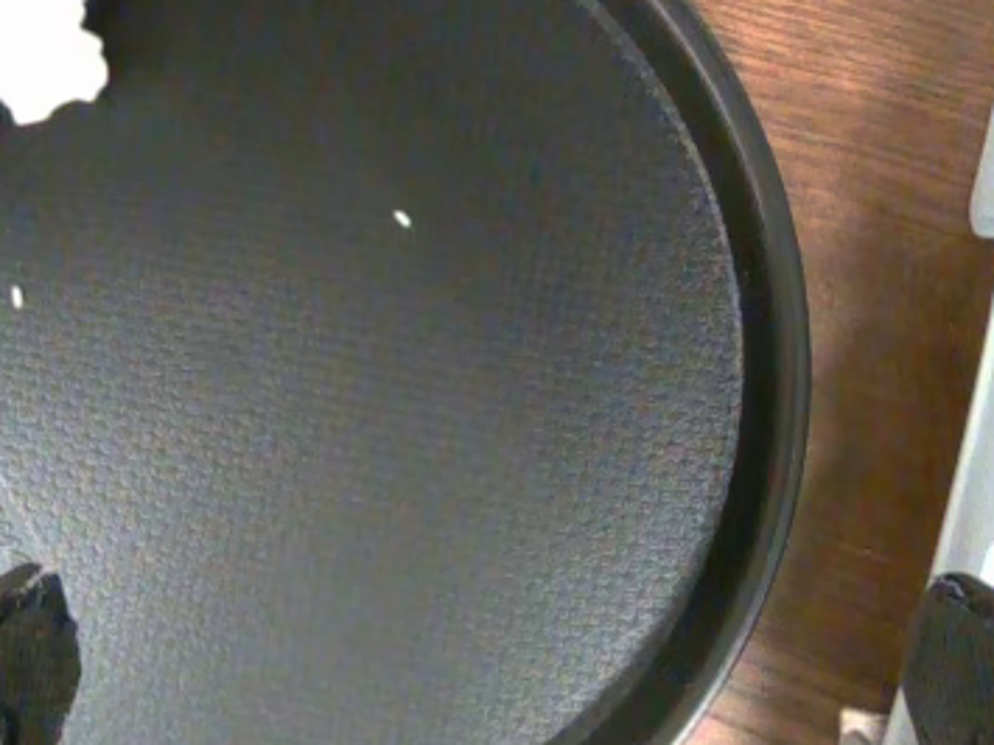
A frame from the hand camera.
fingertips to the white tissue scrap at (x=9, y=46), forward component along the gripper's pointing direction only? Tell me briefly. Around 8.4 inches to go.
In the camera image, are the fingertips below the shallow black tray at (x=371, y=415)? Yes.
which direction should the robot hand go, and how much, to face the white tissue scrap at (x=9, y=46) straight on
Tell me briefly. Approximately 5.9 inches to the left and 0.9 inches up.
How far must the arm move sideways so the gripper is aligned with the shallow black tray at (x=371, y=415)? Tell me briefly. Approximately 1.6 inches to the left.
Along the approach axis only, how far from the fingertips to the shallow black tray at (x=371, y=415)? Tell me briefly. 7.0 inches or so.
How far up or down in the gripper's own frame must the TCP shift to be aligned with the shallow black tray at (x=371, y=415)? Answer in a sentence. In the tool frame, the vertical correction needed to align with the shallow black tray at (x=371, y=415) is 3.5 inches down.
